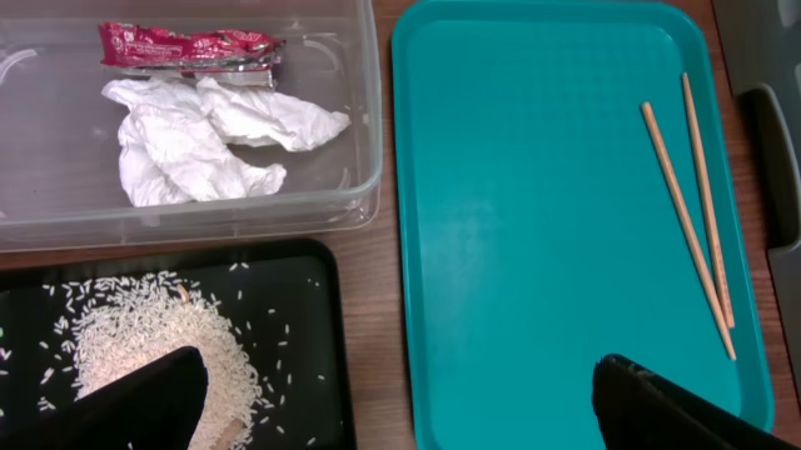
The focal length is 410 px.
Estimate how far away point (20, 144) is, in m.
0.32
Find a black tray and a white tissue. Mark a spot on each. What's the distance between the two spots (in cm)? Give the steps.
Black tray: pixel (288, 283), depth ~ 32.3 cm
White tissue: pixel (259, 118), depth ~ 29.9 cm
Difference in the image plane ~ 12.6 cm
Depth difference = 32.3 - 29.9 = 2.4 cm
Straight-line distance = sqrt(difference in the image plane**2 + depth difference**2) = sqrt(12.6**2 + 2.4**2) = 12.8 cm
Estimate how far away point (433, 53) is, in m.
0.37
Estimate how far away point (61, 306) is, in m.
0.30
